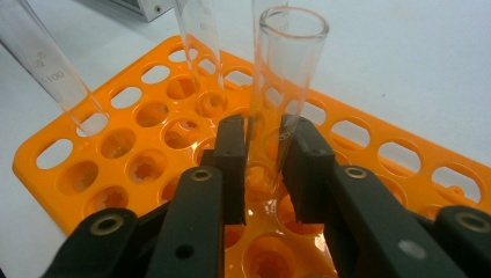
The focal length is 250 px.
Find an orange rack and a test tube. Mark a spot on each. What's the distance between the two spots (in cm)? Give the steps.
Orange rack: at (115, 169), depth ≈ 11.4 cm
Test tube: at (26, 39), depth ≈ 8.5 cm
Gap across the image ≈ 5.0 cm
Depth gap = 11.4 - 8.5 = 2.9 cm
Distance = √(gap across the image² + depth gap²) = √(5.0² + 2.9²) = 5.8 cm
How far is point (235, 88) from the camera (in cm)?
13.8
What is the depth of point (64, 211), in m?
0.104
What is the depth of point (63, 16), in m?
0.290
